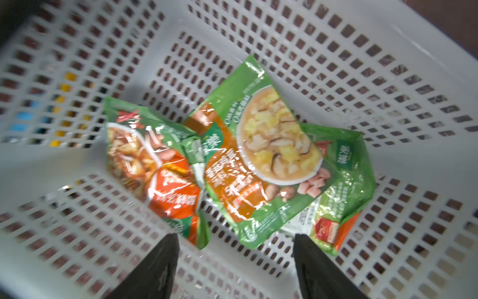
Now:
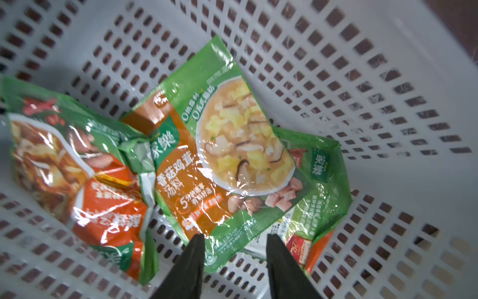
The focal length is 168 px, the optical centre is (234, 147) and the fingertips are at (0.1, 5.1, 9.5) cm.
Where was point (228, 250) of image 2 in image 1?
[266, 230]
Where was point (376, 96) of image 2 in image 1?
[390, 88]
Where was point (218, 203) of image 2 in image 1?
[256, 190]
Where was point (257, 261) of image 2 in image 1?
[290, 239]
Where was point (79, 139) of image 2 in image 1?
[152, 139]
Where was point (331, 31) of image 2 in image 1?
[346, 41]
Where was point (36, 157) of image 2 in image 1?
[123, 153]
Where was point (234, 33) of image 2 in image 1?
[265, 48]
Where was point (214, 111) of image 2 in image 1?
[250, 115]
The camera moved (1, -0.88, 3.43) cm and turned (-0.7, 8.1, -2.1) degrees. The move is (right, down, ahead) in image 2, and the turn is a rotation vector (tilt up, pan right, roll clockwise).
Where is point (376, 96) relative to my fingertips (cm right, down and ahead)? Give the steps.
Match in image 1: (390, 88)
Lens distortion: small
Without the rotation = (390, 88) rotated by (0.7, -8.1, 2.1) degrees = (353, 97)
Disparity in x = 353 − 376 = -23 px
Pixels from centre = 353 − 234 = 119 px
Depth = (focal length × move right − pixels from centre × move ahead) ÷ disparity = (168 × 1 − 119 × 3.43) ÷ (-23) = (168 − 408.17) ÷ (-23) = -240.17 ÷ (-23) = 10.4 cm
Right of the camera ≈ 8.8 cm
Down from the camera ≈ -2.9 cm
Offset = (right, down, depth) − fingertips = (8.8, -2.9, 10.4) − (0.1, 5.1, 9.5) = (8.7, -8.0, 0.9) cm
Between the fingers? no
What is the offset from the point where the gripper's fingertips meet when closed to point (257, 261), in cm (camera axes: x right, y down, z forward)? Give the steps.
Match in image 1: (290, 239)
Lens distortion: small
Without the rotation = (290, 239) rotated by (0.7, -8.1, 2.1) degrees = (261, 235)
Disparity in y = 235 − 261 = -26 px
Pixels from centre = 235 − 147 = 88 px
Depth = (focal length × move down − pixels from centre × move ahead) ÷ disparity = (168 × (-0.88) − 88 × 3.43) ÷ (-26) = (-147.84 − 301.84) ÷ (-26) = -449.68 ÷ (-26) = 17.3 cm
Right of the camera ≈ 2.4 cm
Down from the camera ≈ 11.0 cm
Offset = (right, down, depth) − fingertips = (2.4, 11.0, 17.3) − (0.1, 5.1, 9.5) = (2.3, 5.9, 7.8) cm
Between the fingers? no
